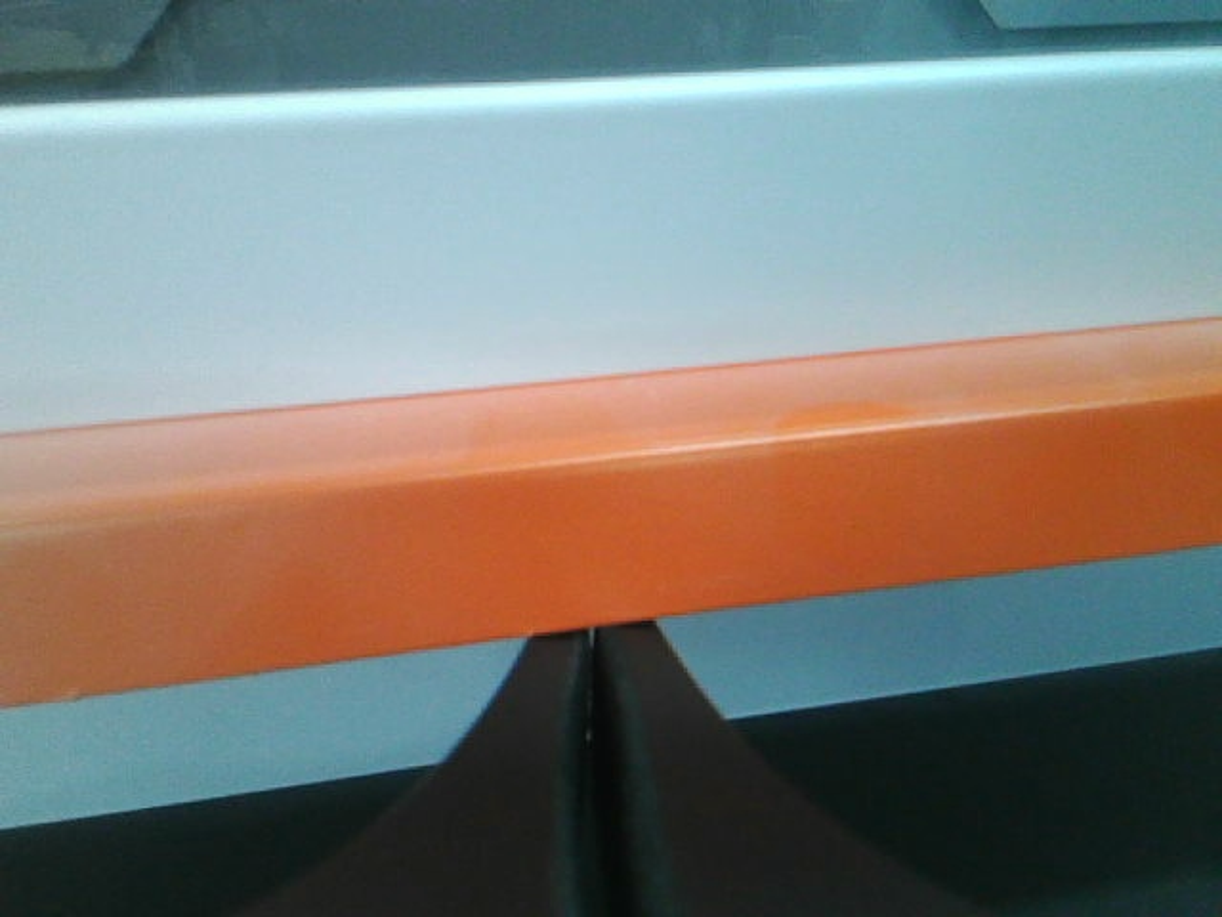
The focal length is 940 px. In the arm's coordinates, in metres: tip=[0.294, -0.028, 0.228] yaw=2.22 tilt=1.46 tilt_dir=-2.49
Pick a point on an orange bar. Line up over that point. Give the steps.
Orange bar: pixel (575, 554)
Where the gripper would land: (593, 651)
Error right in the image ≈ -0.002 m
Error up in the image ≈ -0.008 m, after correcting for the viewing angle (in raw pixels, the point is above the landing spot)
Image right, in the arm's axes = (cos(yaw), sin(yaw)) = (cos(2.22), sin(2.22)) = (-0.605, 0.797)
Image up, in the arm's axes = (-sin(yaw), cos(yaw)) = (-0.797, -0.605)
Move = error right · image right + error up · image up = -0.002 · (-0.605, 0.797) + (-0.008) · (-0.797, -0.605) = (0.008, 0.003) m
Target = tip + move = (0.294, -0.028) + (0.008, 0.003) = (0.302, -0.025) m
Length of the move = √(0.008² + 0.003²) = 0.009 m
Lined up already (within 0.02 m)? 0.009 < 0.02, so yes
